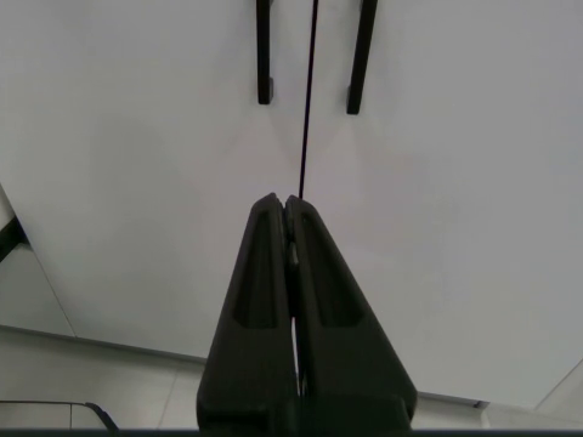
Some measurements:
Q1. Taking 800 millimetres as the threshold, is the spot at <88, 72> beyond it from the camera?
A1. no

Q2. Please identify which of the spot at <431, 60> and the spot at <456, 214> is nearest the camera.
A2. the spot at <431, 60>

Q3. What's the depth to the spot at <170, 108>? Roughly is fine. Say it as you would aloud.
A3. three hundred eighty-eight millimetres

